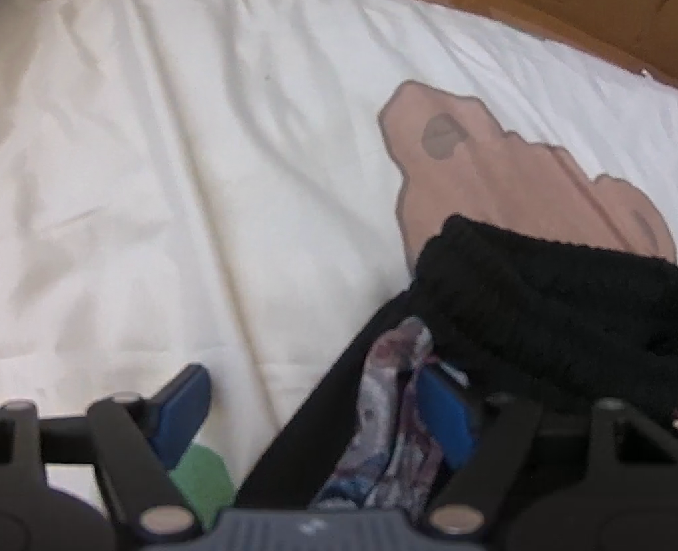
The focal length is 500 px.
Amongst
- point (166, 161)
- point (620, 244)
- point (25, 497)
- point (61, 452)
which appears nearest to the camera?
point (25, 497)

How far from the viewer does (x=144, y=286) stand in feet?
0.560

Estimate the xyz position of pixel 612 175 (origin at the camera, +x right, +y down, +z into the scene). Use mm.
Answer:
(178, -62, 283)

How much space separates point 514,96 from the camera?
0.283 m

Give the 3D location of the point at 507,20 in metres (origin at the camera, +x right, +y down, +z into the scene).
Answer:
(0.146, -0.214, 0.365)

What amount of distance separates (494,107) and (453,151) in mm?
54

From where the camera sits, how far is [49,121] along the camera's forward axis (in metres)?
0.182

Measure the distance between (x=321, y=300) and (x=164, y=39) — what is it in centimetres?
15.7

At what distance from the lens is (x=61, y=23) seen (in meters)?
0.202

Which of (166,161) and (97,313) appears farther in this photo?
(166,161)

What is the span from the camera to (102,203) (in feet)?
0.582

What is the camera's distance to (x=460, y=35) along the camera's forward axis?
29.8cm

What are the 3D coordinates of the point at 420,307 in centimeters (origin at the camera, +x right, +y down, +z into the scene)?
(2.7, 1.1, 16.5)

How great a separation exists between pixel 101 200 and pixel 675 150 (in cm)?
40.7

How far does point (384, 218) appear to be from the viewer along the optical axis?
21.7 centimetres

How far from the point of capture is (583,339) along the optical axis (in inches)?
6.37

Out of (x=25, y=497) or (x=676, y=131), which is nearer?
(x=25, y=497)

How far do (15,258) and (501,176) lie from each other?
230 mm

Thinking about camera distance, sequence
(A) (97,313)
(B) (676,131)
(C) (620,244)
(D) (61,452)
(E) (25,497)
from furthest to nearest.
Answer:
(B) (676,131) → (C) (620,244) → (A) (97,313) → (D) (61,452) → (E) (25,497)

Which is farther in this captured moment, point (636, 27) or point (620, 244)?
point (636, 27)

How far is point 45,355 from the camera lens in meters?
0.149

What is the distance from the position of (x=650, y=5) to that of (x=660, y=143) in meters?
0.170

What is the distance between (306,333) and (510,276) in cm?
7.7
